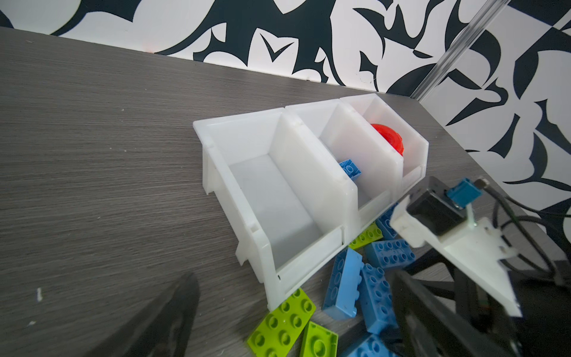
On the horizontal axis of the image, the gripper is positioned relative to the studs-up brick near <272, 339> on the right.
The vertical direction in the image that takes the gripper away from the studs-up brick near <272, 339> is up.
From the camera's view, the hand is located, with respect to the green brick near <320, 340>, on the left.
